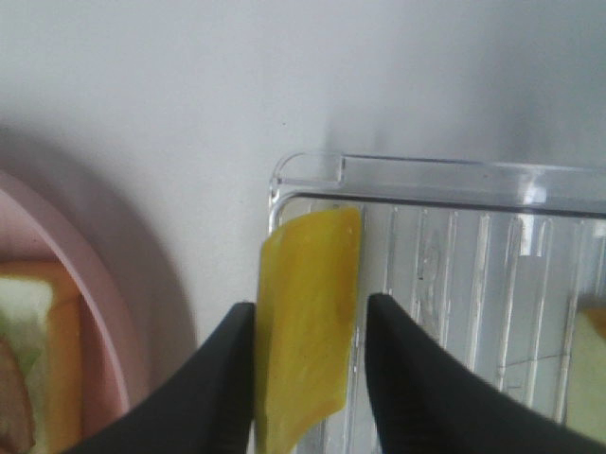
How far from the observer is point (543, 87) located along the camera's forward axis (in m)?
0.170

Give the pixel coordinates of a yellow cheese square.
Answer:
(310,284)

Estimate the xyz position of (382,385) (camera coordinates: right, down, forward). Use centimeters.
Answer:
(1.7, 3.9, 10.5)

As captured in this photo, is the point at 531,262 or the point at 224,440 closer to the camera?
the point at 224,440

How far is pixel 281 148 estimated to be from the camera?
185 mm

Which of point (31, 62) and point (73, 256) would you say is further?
point (31, 62)

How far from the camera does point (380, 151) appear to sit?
0.180 m

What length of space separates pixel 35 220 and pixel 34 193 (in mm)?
24

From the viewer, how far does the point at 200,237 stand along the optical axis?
0.193 m

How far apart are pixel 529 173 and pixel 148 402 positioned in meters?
0.153

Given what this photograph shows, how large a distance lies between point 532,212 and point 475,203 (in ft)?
0.067

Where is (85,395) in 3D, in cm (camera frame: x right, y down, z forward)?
(-8.9, 7.6, 19.5)

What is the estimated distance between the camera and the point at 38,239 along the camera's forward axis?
192 millimetres

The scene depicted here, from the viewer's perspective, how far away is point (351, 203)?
18.2cm

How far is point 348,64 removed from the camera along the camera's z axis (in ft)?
0.582

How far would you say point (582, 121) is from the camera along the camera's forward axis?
0.170 meters

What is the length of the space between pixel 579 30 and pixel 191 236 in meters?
0.162

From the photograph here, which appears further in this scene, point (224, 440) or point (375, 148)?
point (375, 148)
